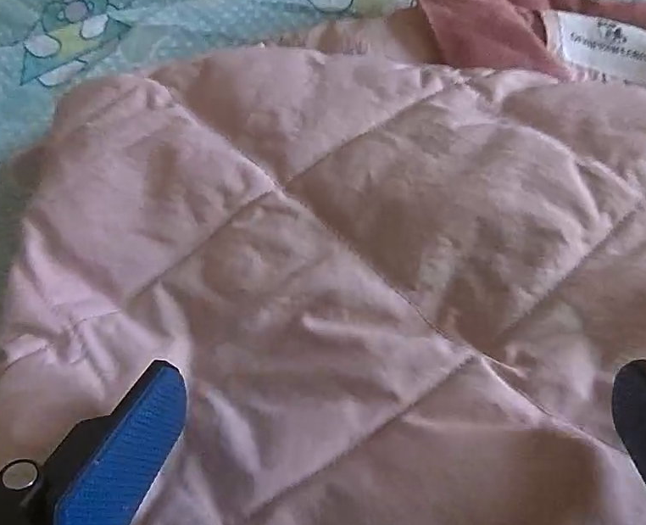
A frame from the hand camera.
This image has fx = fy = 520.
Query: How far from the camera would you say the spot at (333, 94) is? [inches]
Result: About 6.3 inches.
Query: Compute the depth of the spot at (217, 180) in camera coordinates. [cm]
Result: About 14.6 centimetres.
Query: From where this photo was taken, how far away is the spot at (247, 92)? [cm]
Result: About 16.3 centimetres.
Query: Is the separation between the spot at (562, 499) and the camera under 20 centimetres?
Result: Yep.
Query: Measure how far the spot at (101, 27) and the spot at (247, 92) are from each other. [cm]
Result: About 17.9 centimetres.
